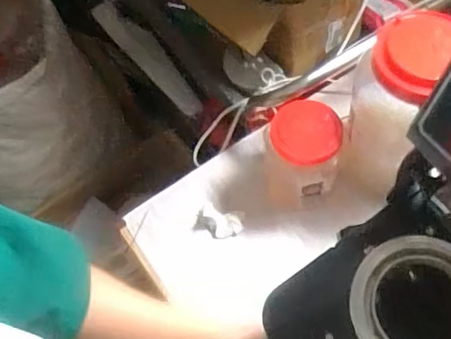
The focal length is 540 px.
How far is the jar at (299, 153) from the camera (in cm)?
71.4
